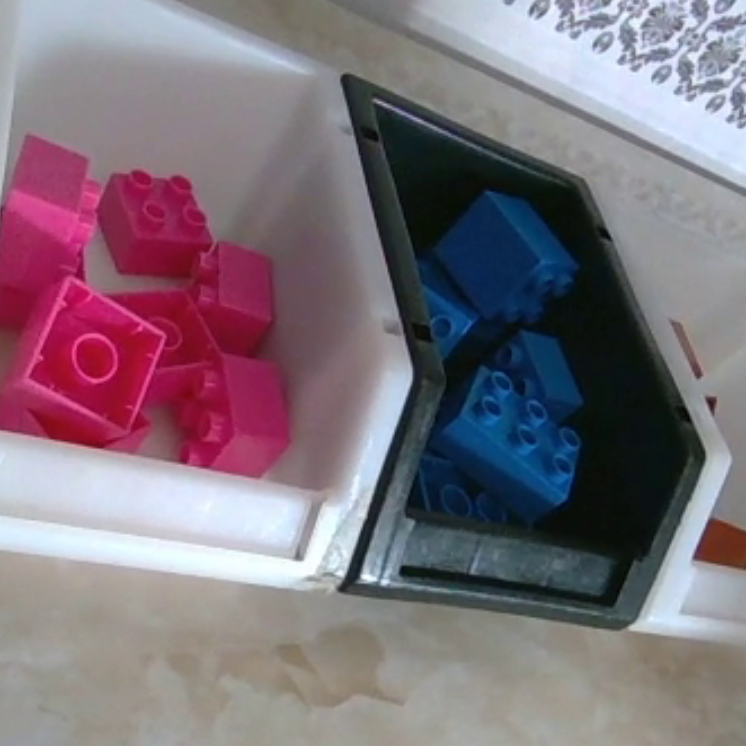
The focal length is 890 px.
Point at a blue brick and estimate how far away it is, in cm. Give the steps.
Position in the image: (535, 359)
Endpoints: (509, 338), (581, 404)
Size in the image = sqrt((581 - 509)^2 + (404 - 338)^2) = 98 px
Actual size: about 3.6 cm
Distance from the camera = focal length * actual size / size in the image = 890 * 3.6 / 98 = 32.7 cm
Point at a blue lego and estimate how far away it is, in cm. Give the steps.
Position in the image: (499, 253)
Endpoints: (466, 213), (543, 307)
Size in the image = sqrt((543 - 466)^2 + (307 - 213)^2) = 122 px
Actual size: about 4.8 cm
Distance from the camera = focal length * actual size / size in the image = 890 * 4.8 / 122 = 35.0 cm
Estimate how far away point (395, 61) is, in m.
0.529
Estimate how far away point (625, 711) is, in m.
0.328
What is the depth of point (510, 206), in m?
0.342
